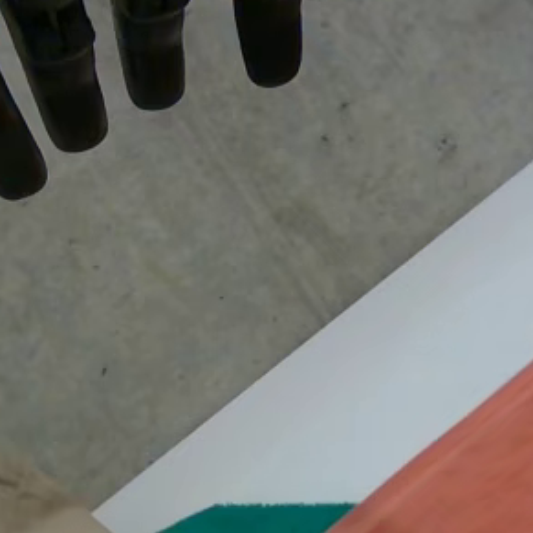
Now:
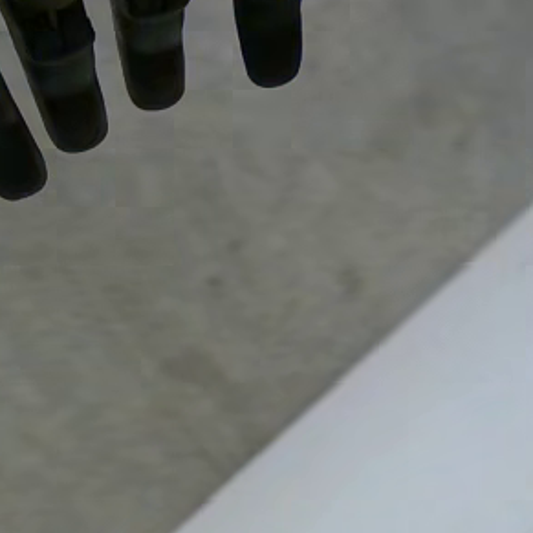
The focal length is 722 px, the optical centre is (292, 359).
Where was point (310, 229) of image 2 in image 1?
[413, 96]
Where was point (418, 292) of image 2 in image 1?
[510, 164]
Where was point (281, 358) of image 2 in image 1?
[379, 216]
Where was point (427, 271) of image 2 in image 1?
[520, 145]
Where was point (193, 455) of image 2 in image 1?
[295, 298]
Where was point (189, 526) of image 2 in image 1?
[292, 359]
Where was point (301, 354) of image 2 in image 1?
[397, 214]
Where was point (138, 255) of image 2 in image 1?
[256, 109]
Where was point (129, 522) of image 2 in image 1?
[237, 354]
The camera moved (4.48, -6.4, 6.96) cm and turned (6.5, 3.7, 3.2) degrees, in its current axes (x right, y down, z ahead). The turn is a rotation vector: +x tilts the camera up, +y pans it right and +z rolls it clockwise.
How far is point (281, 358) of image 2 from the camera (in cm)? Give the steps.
Same point in image 1: (379, 216)
Lens distortion: small
With the camera's turn undone = (379, 216) rotated by (-6.5, -3.7, -3.2) degrees = (325, 297)
Disparity in y = 297 − 358 = -61 px
Pixels from centre = 297 − 359 = -62 px
Depth = (focal length × move down − pixels from centre × move ahead) ÷ disparity = (722 × (-6.4) − (-62) × 6.96) ÷ (-61) = (-4620.8 − (-431.52)) ÷ (-61) = -4189.28 ÷ (-61) = 68.7 cm
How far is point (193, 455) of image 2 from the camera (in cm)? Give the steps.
Same point in image 1: (295, 298)
Lens distortion: small
With the camera's turn undone = (295, 298) rotated by (-6.5, -3.7, -3.2) degrees = (247, 381)
Disparity in y = 381 − 455 = -74 px
Pixels from centre = 381 − 359 = 22 px
Depth = (focal length × move down − pixels from centre × move ahead) ÷ disparity = (722 × (-6.4) − 22 × 6.96) ÷ (-74) = (-4620.8 − 153.12) ÷ (-74) = -4773.92 ÷ (-74) = 64.5 cm
